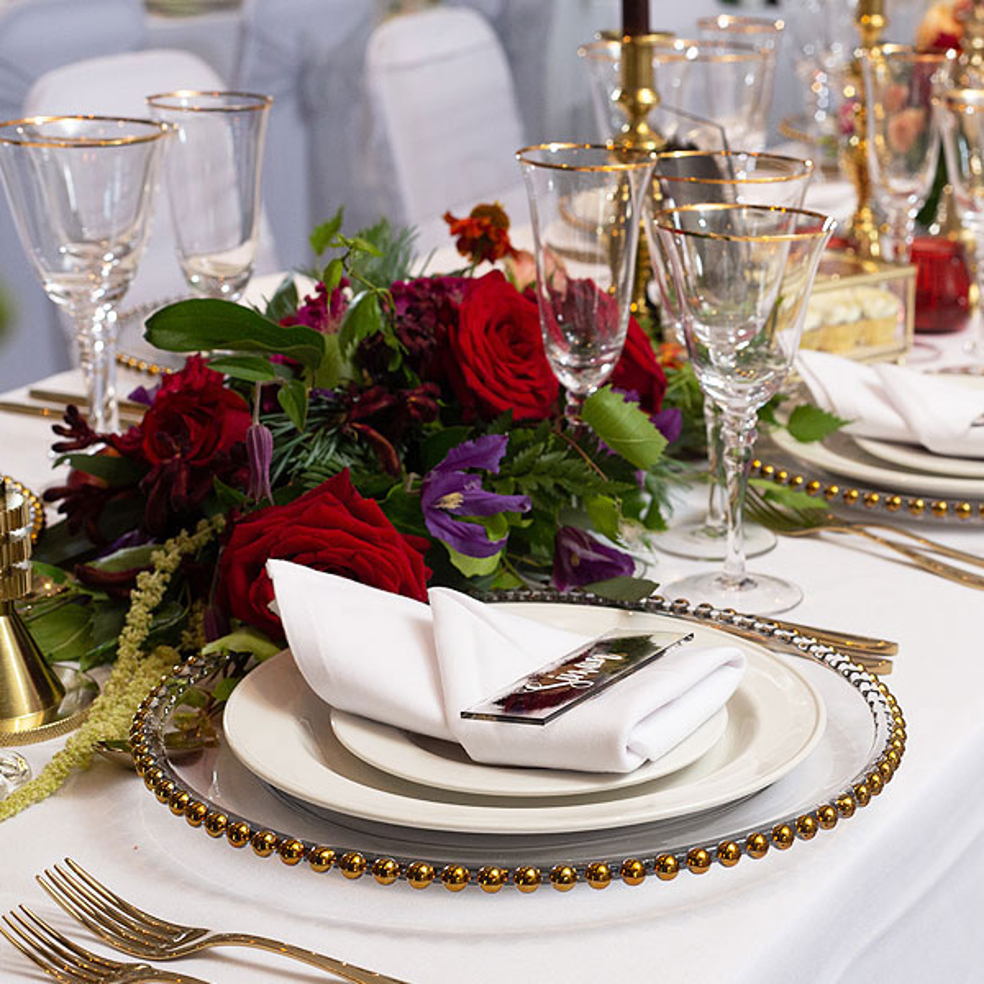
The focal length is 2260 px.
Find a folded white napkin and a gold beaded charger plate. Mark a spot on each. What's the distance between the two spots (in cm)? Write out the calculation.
Folded white napkin: at (478, 666), depth: about 98.5 cm
Gold beaded charger plate: at (537, 860), depth: about 90.1 cm
Difference in the image plane: about 7.5 cm
Depth difference = 98.5 - 90.1 = 8.4 cm
Distance = sqrt(difference in the image plane^2 + depth difference^2) = sqrt(7.5^2 + 8.4^2) = 11.3 cm
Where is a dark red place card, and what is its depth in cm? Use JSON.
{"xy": [576, 678], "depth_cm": 97.2}
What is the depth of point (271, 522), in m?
1.06
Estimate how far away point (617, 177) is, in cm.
117.3
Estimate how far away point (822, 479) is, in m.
1.38
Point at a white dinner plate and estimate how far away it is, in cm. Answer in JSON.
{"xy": [373, 794], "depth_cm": 91.9}
